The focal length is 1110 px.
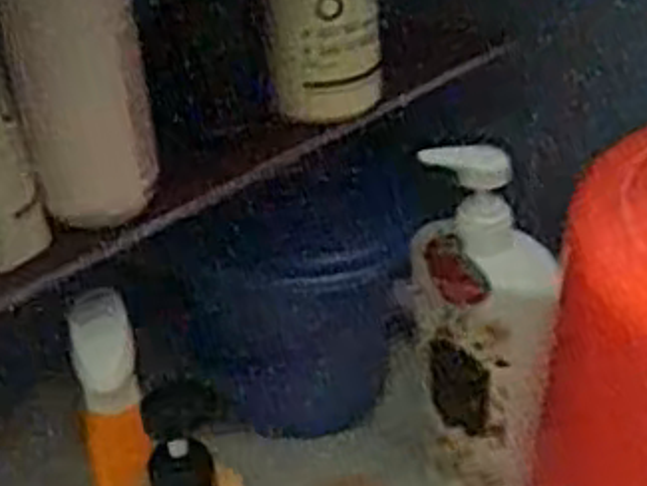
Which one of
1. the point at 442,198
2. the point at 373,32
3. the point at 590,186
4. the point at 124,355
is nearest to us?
the point at 590,186

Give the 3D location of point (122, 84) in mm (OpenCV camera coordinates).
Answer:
(-124, -98, 676)

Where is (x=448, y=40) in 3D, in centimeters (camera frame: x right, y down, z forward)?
(7.9, -12.7, 70.7)

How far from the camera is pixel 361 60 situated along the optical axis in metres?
0.691

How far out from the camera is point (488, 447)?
0.793m

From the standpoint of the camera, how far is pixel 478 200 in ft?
2.418

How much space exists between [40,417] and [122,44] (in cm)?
22.3

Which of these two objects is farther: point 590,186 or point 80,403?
point 80,403

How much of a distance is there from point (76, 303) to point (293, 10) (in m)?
0.203

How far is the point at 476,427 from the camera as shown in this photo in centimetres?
79.3

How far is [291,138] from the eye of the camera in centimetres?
70.6

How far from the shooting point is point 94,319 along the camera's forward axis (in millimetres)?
589

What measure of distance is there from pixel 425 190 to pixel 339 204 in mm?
58

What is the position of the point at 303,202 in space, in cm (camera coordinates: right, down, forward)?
(-1.4, -2.8, 75.6)

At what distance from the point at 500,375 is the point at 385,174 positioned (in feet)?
0.515

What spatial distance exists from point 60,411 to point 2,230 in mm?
123

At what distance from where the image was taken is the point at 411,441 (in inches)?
32.58

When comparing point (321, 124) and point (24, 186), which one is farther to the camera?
point (321, 124)

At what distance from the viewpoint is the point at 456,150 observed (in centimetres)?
71.9

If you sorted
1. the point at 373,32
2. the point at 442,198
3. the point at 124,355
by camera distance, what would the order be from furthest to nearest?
the point at 442,198 → the point at 373,32 → the point at 124,355

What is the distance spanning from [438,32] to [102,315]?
0.912 feet

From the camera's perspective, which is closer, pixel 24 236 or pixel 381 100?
pixel 24 236

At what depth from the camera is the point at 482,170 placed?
719 mm
